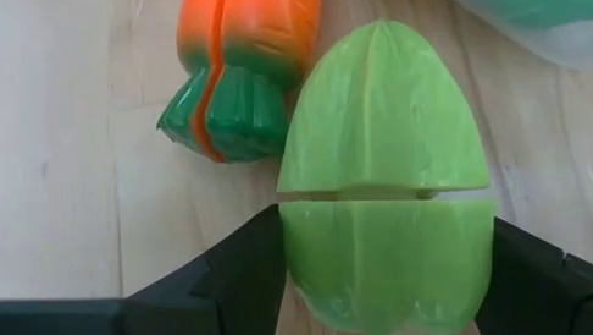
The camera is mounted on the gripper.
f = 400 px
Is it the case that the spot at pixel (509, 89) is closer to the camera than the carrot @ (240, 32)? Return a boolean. false
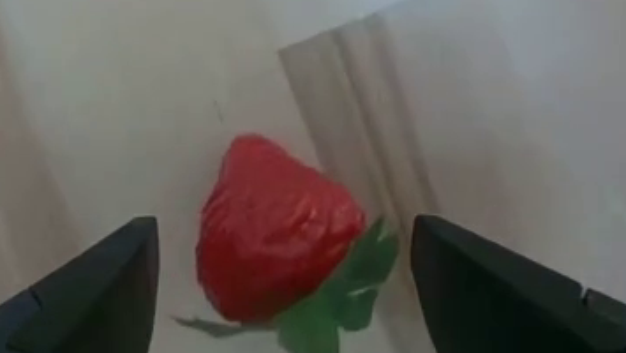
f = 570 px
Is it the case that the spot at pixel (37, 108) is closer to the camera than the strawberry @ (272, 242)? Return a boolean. false
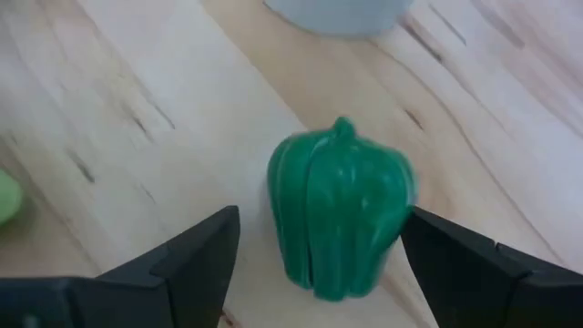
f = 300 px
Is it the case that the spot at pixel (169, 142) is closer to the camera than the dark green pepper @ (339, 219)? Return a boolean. false
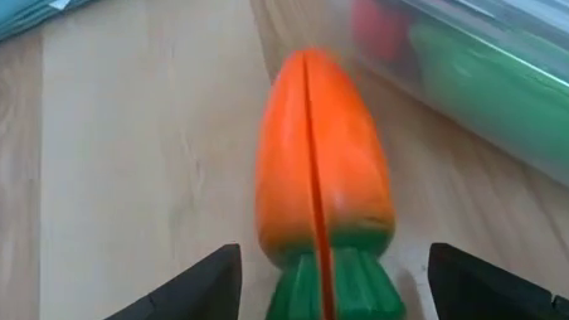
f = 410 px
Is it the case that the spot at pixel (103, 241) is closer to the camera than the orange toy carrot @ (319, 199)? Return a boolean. false
